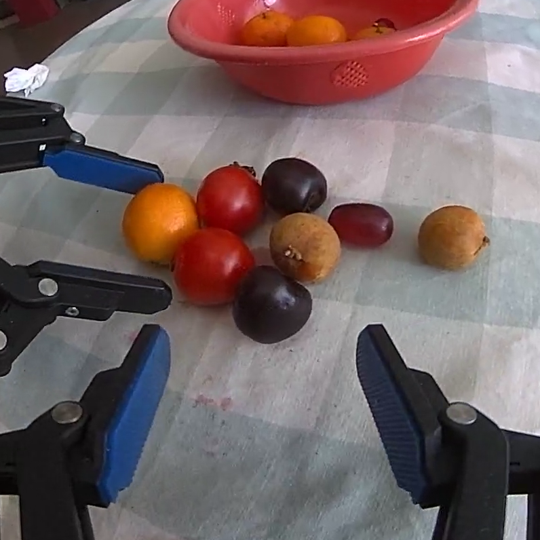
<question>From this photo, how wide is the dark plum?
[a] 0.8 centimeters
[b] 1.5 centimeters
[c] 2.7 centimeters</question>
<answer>[c]</answer>
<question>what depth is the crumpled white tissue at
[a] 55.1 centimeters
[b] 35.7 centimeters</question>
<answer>[b]</answer>
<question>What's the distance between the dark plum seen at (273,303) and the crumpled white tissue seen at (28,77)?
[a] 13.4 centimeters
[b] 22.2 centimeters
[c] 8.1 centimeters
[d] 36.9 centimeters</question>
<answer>[d]</answer>
